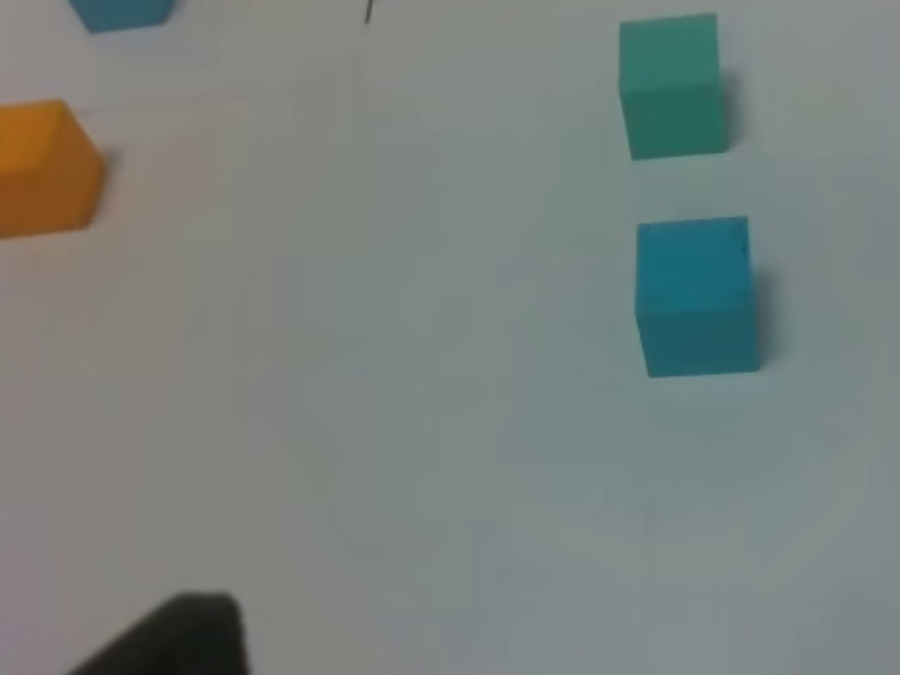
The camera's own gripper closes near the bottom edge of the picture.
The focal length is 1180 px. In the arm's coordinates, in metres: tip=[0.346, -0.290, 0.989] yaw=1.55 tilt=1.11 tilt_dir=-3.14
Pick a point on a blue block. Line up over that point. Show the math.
Blue block: at (695, 307)
Where the gripper would land: below the image
Gap right in the image ≈ 0.021 m
Gap up in the image ≈ 0.197 m
Image right, in the arm's axes = (cos(yaw), sin(yaw)) = (cos(1.55), sin(1.55)) = (0.021, 1.000)
Image up, in the arm's axes = (-sin(yaw), cos(yaw)) = (-1.000, 0.021)
Move = gap right × image right + gap up × image up = 0.021 × (0.021, 1.000) + 0.197 × (-1.000, 0.021) = (-0.197, 0.025) m
Goal = tip + move = (0.346, -0.290) + (-0.197, 0.025) = (0.149, -0.265) m
Length of the move = √((-0.197)² + 0.025²) = 0.199 m
Lined up before the move (within 0.02 m)? 0.199 ≥ 0.02, so no
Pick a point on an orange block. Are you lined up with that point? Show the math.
Orange block: at (49, 158)
Where the gripper would land: below the image
Gap right in the image ≈ -0.213 m
Gap up in the image ≈ 0.291 m
Image right, in the arm's axes = (cos(yaw), sin(yaw)) = (cos(1.55), sin(1.55)) = (0.021, 1.000)
Image up, in the arm's axes = (-sin(yaw), cos(yaw)) = (-1.000, 0.021)
Move = gap right × image right + gap up × image up = -0.213 × (0.021, 1.000) + 0.291 × (-1.000, 0.021) = (-0.295, -0.207) m
Goal = tip + move = (0.346, -0.290) + (-0.295, -0.207) = (0.051, -0.497) m
Length of the move = √((-0.295)² + (-0.207)²) = 0.360 m
Lined up (within 0.02 m)? 0.360 ≥ 0.02, so no
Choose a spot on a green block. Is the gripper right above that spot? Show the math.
Green block: at (670, 55)
Where the gripper would land: below the image
Gap right in the image ≈ 0.017 m
Gap up in the image ≈ 0.318 m
Image right, in the arm's axes = (cos(yaw), sin(yaw)) = (cos(1.55), sin(1.55)) = (0.021, 1.000)
Image up, in the arm's axes = (-sin(yaw), cos(yaw)) = (-1.000, 0.021)
Move = gap right × image right + gap up × image up = 0.017 × (0.021, 1.000) + 0.318 × (-1.000, 0.021) = (-0.318, 0.024) m
Goal = tip + move = (0.346, -0.290) + (-0.318, 0.024) = (0.028, -0.266) m
Length of the move = √((-0.318)² + 0.024²) = 0.319 m
Lined up (within 0.02 m)? 0.319 ≥ 0.02, so no
